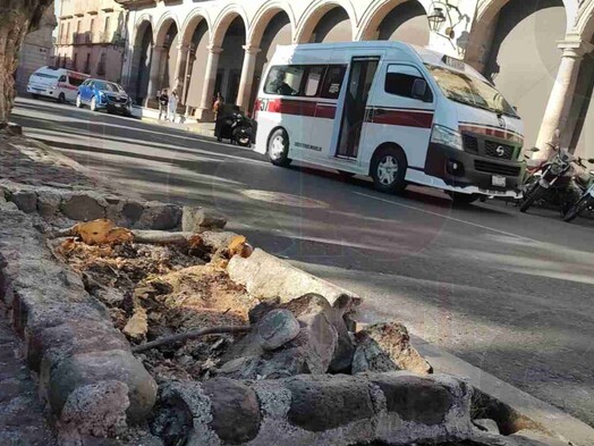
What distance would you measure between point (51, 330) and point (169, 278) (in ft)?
4.80

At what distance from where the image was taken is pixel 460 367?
317 cm

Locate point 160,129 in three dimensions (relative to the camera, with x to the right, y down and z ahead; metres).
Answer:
(-4.84, -3.29, 23.10)

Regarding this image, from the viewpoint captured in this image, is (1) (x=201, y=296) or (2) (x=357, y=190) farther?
(2) (x=357, y=190)

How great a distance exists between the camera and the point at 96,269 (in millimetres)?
3543

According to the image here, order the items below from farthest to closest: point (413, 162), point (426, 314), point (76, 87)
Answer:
point (76, 87) > point (413, 162) > point (426, 314)

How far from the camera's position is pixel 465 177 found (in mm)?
10258

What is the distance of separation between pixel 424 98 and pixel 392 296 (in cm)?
682

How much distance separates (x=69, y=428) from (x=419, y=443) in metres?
1.18

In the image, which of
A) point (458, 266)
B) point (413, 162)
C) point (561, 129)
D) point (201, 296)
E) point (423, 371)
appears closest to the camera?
point (423, 371)

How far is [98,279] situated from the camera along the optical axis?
11.1 feet

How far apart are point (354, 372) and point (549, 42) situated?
676 inches

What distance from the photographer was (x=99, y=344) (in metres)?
2.12

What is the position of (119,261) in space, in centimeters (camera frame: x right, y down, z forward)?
(-103, 22, 380)

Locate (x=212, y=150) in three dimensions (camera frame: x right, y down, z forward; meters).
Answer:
(-2.07, -1.78, 15.96)

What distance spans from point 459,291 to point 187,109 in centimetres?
3040

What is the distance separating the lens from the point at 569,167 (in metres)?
12.7

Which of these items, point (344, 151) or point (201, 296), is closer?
point (201, 296)

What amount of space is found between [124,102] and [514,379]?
102 ft

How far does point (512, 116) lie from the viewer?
11.2 m

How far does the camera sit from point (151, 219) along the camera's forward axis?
4844 mm

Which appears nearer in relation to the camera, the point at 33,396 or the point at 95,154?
the point at 33,396

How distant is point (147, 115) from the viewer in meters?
34.0
